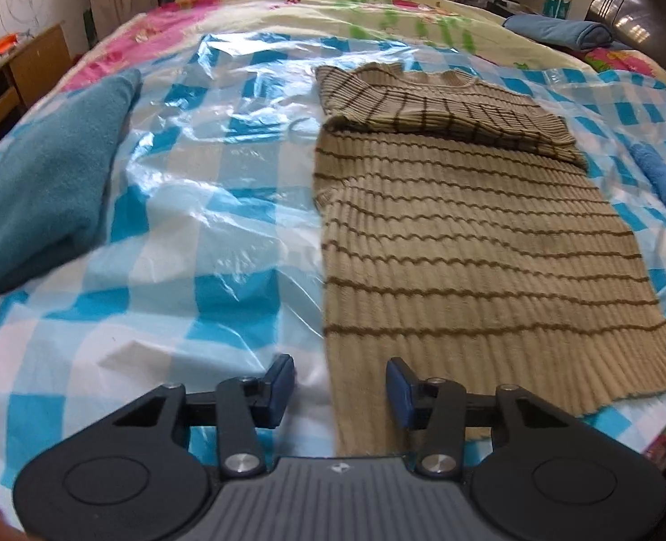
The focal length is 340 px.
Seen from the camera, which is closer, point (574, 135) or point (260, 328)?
point (260, 328)

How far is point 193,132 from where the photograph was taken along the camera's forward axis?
32.3 centimetres

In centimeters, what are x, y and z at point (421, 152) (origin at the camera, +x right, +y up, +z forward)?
(9.0, 12.2, 32.2)

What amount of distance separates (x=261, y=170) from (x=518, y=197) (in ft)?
0.84

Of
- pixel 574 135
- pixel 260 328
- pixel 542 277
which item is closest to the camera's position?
pixel 260 328

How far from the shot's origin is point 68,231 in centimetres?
22.4

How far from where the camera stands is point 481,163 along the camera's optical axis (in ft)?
1.05

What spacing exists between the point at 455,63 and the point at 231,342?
23.66 inches

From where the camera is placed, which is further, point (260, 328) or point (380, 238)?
point (380, 238)

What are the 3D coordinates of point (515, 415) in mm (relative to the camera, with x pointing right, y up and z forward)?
(48, -38, 72)

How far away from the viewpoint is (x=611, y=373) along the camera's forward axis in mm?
173

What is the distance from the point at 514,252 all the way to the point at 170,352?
0.842 ft

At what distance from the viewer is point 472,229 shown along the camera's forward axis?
0.25 m

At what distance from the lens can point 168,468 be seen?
0.05m

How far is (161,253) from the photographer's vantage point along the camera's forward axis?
0.748 feet

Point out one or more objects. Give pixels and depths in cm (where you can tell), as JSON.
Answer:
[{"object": "wooden cabinet", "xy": [27, 73]}, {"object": "teal cloth", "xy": [45, 190]}, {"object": "tan knit sweater", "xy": [472, 243], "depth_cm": 23.9}, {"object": "rolled blue cloth", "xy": [558, 30]}, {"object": "blue-and-white checked plastic sheet", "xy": [180, 176], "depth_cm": 28.6}]

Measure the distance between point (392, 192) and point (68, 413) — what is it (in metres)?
0.30

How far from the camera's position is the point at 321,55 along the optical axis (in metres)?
0.49
